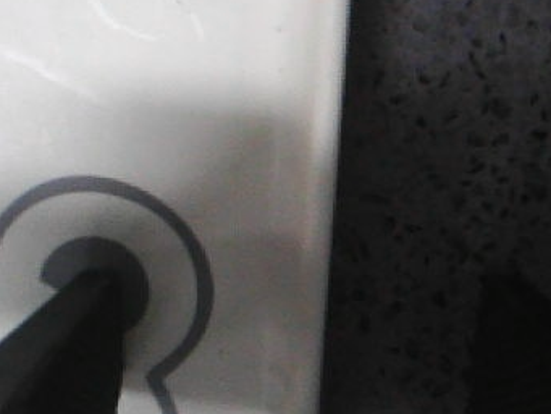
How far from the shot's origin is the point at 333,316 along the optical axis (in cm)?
12.8

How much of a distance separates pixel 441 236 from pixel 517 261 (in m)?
0.012

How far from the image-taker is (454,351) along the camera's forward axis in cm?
12.8

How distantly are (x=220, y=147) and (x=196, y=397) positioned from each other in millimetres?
40

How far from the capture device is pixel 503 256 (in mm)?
122

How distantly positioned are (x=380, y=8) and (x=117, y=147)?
43 mm

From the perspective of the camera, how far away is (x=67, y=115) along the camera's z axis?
0.385 ft

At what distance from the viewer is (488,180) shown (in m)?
0.118

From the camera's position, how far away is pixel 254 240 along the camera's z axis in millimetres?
121

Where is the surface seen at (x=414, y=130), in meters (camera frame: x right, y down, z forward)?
(0.020, -0.011, 0.117)

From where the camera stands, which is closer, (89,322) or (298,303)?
(89,322)

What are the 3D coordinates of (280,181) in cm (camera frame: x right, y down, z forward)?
(0.1, -0.4, 11.8)

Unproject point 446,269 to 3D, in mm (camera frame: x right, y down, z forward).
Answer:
(26, 9, 123)

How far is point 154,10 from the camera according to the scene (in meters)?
0.112

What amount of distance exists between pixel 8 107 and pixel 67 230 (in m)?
0.020

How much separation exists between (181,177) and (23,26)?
3.1 centimetres

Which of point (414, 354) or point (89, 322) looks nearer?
point (89, 322)

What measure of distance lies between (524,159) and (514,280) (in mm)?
18

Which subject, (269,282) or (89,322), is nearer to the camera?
(89,322)

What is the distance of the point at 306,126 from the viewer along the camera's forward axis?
4.51 inches

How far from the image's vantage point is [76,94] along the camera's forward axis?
0.382 feet
